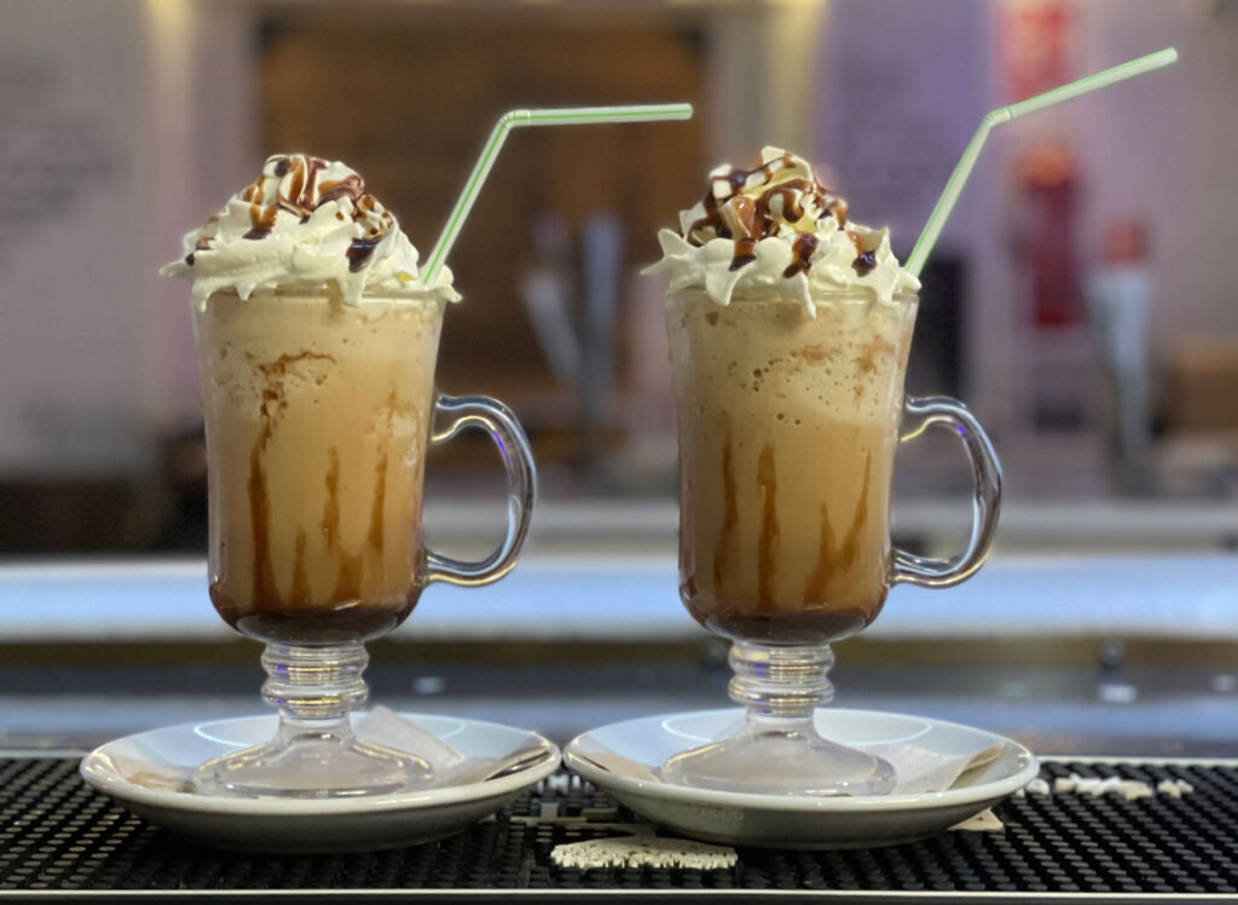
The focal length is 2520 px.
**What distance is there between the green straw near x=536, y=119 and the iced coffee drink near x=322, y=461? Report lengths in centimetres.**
12.5

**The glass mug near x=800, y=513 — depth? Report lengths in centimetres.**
79.3

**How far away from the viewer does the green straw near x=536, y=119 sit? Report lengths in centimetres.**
77.9

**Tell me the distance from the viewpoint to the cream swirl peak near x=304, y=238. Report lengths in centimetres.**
75.6

